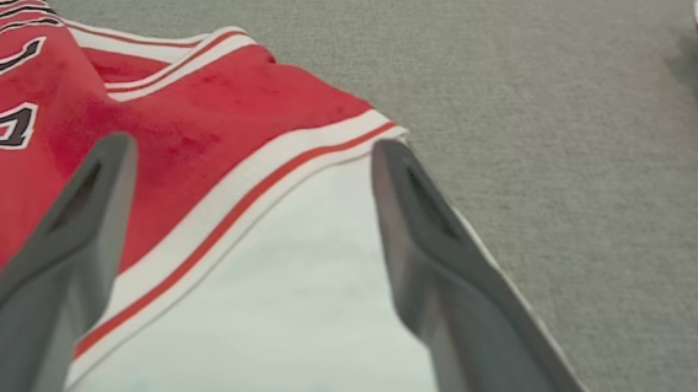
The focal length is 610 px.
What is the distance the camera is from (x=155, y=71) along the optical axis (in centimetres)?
23.8

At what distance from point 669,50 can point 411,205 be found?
0.821 feet

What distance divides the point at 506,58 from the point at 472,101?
0.040 meters

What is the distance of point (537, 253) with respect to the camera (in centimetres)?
19.9

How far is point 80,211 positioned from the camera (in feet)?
0.277

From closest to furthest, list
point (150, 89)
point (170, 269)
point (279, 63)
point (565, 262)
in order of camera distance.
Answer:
point (170, 269) < point (565, 262) < point (150, 89) < point (279, 63)

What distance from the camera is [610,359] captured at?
0.178 metres

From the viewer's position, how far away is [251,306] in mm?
170

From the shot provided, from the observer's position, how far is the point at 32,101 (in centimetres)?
20.8

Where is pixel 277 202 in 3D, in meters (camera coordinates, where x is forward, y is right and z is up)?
(0.180, -0.022, -0.002)

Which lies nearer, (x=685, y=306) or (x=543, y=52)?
(x=685, y=306)

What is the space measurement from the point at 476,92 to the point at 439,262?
181 mm

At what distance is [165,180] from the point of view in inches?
7.04

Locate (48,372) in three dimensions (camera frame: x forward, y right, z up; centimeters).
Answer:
(6.7, -3.5, -2.1)

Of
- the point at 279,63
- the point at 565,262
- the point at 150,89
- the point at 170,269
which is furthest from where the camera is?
the point at 279,63

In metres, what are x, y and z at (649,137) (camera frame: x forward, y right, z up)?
(0.244, 0.114, 0.024)

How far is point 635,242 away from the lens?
0.675 ft

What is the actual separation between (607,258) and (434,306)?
0.134m

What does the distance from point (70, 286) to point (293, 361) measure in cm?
9.6

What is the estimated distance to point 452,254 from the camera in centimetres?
8.7

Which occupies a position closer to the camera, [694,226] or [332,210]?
[332,210]
